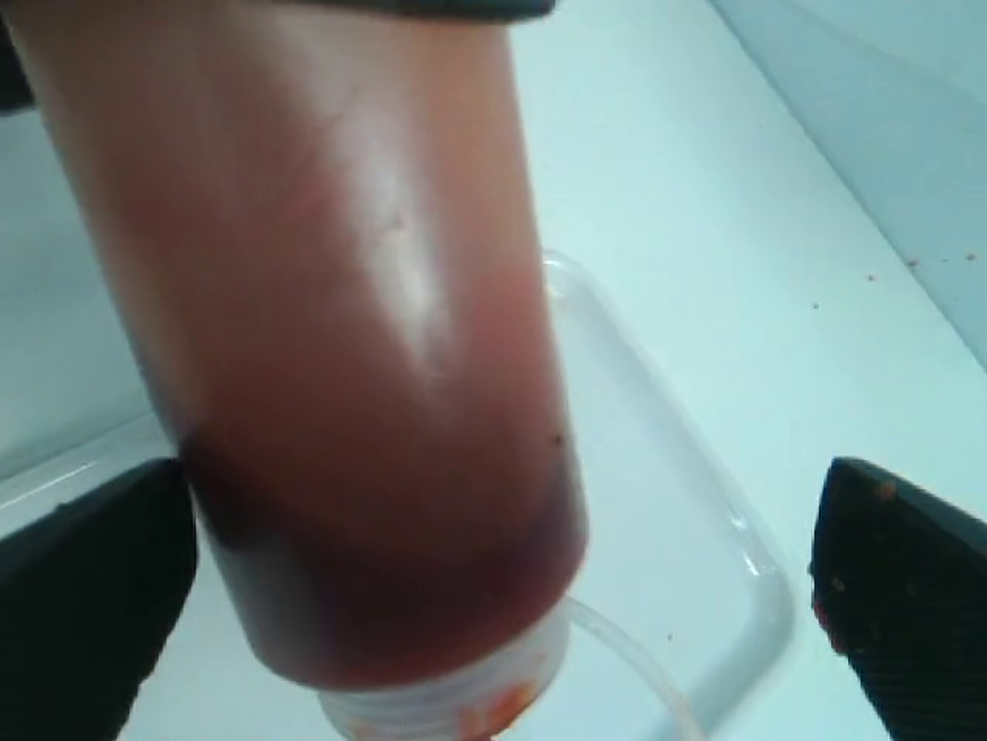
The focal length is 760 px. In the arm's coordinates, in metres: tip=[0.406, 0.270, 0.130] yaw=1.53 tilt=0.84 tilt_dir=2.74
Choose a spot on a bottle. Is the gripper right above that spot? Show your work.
Bottle: pixel (341, 341)
Going straight down, the gripper lands at: (315, 612)
Offset right in the image ≈ -0.034 m, ignoring height (the point only appears right of the landing spot because of the viewpoint)
Offset up in the image ≈ 0.019 m
Image right, in the arm's axes = (cos(yaw), sin(yaw)) = (cos(1.53), sin(1.53)) = (0.041, 0.999)
Image up, in the arm's axes = (-sin(yaw), cos(yaw)) = (-0.999, 0.041)
Move = offset right × image right + offset up × image up = -0.034 × (0.041, 0.999) + 0.019 × (-0.999, 0.041) = (-0.020, -0.033) m
Target = tip + move = (0.406, 0.270) + (-0.020, -0.033) = (0.386, 0.237) m
Distance to move = √((-0.020)² + (-0.033)²) = 0.039 m
Lined up (within 0.02 m)? 0.039 ≥ 0.02, so no
